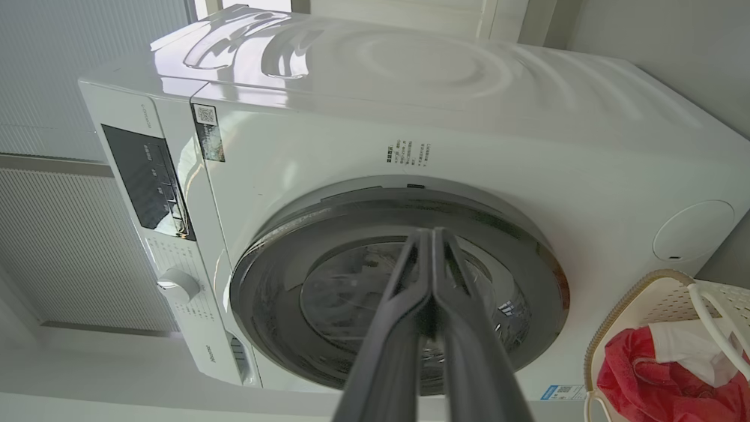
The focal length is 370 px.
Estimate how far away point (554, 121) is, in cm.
44.2
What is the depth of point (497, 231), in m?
0.419
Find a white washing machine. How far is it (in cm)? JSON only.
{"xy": [309, 134], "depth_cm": 40.4}
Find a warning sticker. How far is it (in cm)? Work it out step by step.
Position in the image: (408, 153)
Edge pixels: (386, 149), (429, 155)
Size in the image = sqrt((429 - 386)^2 + (155 - 149)^2) = 43 px
True size ≈ 4.9 cm
Distance = focal length * true size / size in the image = 370 * 4.9 / 43 = 42.2 cm
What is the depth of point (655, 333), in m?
0.447
